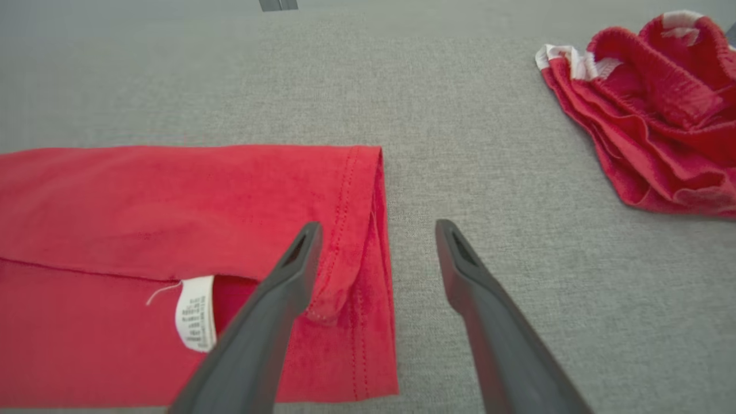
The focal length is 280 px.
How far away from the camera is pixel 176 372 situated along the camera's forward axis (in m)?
0.123

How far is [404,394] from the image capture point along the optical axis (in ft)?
0.395

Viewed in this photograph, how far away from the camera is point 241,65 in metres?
0.239

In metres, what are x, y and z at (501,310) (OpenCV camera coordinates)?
(0.033, 0.026, 0.070)

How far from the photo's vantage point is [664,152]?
0.161 m

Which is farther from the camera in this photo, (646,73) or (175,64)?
(175,64)

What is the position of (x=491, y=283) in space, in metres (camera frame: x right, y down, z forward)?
(0.034, 0.021, 0.077)

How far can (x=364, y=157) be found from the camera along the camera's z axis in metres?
0.157

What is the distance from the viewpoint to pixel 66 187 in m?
0.154

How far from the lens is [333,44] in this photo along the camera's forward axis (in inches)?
9.95

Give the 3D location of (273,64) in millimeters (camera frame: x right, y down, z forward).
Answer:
(-78, -119, 237)

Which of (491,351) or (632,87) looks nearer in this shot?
(491,351)

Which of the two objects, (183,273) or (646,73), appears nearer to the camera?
(183,273)

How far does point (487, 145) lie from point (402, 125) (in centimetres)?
5.7

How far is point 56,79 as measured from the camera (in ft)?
0.827

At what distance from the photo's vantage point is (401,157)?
0.584ft

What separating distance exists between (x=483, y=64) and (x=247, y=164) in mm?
200

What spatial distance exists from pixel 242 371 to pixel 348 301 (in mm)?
77

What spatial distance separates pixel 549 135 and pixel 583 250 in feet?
0.265

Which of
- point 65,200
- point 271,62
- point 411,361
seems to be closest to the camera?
point 411,361

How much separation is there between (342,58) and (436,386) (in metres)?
0.239

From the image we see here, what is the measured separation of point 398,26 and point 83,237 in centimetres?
29.0

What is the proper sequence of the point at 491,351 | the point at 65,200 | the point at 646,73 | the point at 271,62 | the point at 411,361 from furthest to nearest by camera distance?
the point at 271,62 > the point at 646,73 > the point at 65,200 > the point at 411,361 > the point at 491,351
